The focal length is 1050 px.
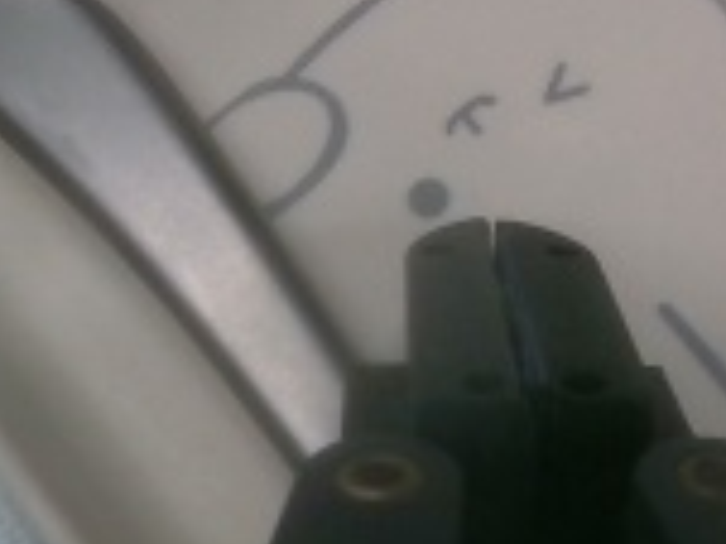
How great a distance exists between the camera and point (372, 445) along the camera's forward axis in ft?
0.243

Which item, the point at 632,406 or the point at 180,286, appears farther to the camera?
the point at 180,286

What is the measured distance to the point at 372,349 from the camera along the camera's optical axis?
0.115m

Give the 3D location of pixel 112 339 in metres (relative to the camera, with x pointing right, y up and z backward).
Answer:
(-0.028, -0.007, -0.116)

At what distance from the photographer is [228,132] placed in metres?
0.119

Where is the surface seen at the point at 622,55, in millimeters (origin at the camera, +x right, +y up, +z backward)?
(30, 25, -118)

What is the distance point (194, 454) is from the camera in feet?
0.375

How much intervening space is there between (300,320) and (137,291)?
0.019 meters

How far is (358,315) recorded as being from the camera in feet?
0.379

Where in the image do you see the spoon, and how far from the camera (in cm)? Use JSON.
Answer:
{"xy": [117, 185], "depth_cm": 11.7}

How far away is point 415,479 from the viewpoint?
7.0cm

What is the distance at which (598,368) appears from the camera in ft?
0.257

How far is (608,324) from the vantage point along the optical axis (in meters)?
0.083

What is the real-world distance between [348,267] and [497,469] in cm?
4.4

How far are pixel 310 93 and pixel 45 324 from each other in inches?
1.54

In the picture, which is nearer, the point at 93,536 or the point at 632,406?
the point at 632,406

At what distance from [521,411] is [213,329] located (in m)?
0.048
